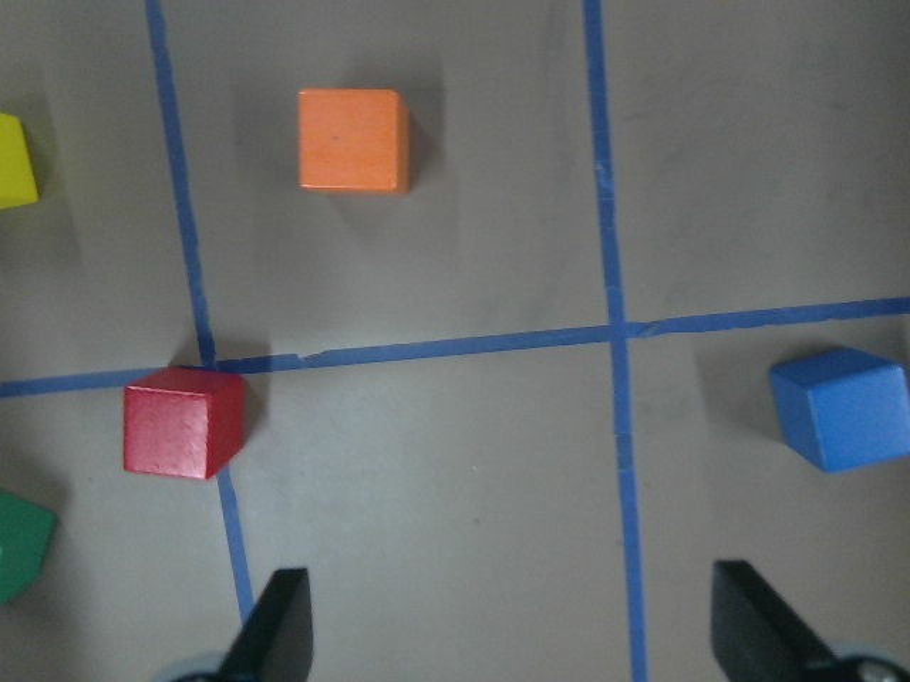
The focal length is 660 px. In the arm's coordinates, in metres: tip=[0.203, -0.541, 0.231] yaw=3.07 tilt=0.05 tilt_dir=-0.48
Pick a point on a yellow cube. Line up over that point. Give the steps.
Yellow cube: at (17, 178)
Where the gripper would land: (496, 400)
Error right in the image ~ -0.267 m
Error up in the image ~ 0.135 m
Image right, in the arm's axes = (cos(yaw), sin(yaw)) = (cos(3.07), sin(3.07)) = (-0.997, 0.072)
Image up, in the arm's axes = (-sin(yaw), cos(yaw)) = (-0.072, -0.997)
Move = error right * image right + error up * image up = -0.267 * (-0.997, 0.072) + 0.135 * (-0.072, -0.997) = (0.256, -0.154) m
New position = tip + move = (0.203, -0.541) + (0.256, -0.154) = (0.459, -0.695) m
Distance to move = sqrt(0.256**2 + (-0.154)**2) = 0.299 m
Lined up before the move (within 0.02 m)? 0.299 >= 0.02, so no
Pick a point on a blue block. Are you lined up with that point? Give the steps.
Blue block: at (842, 404)
Where the gripper would land: (496, 400)
Error right in the image ~ 0.177 m
Error up in the image ~ 0.006 m
Image right, in the arm's axes = (cos(yaw), sin(yaw)) = (cos(3.07), sin(3.07)) = (-0.997, 0.072)
Image up, in the arm's axes = (-sin(yaw), cos(yaw)) = (-0.072, -0.997)
Move = error right * image right + error up * image up = 0.177 * (-0.997, 0.072) + 0.006 * (-0.072, -0.997) = (-0.177, 0.007) m
New position = tip + move = (0.203, -0.541) + (-0.177, 0.007) = (0.026, -0.534) m
Distance to move = sqrt((-0.177)**2 + 0.007**2) = 0.177 m
Lined up (within 0.02 m)? 0.177 >= 0.02, so no
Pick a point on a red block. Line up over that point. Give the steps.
Red block: at (181, 412)
Where the gripper would land: (496, 400)
Error right in the image ~ -0.170 m
Error up in the image ~ 0.005 m
Image right, in the arm's axes = (cos(yaw), sin(yaw)) = (cos(3.07), sin(3.07)) = (-0.997, 0.072)
Image up, in the arm's axes = (-sin(yaw), cos(yaw)) = (-0.072, -0.997)
Move = error right * image right + error up * image up = -0.170 * (-0.997, 0.072) + 0.005 * (-0.072, -0.997) = (0.169, -0.017) m
New position = tip + move = (0.203, -0.541) + (0.169, -0.017) = (0.372, -0.558) m
Distance to move = sqrt(0.169**2 + (-0.017)**2) = 0.170 m
Lined up before the move (within 0.02 m)? 0.170 >= 0.02, so no
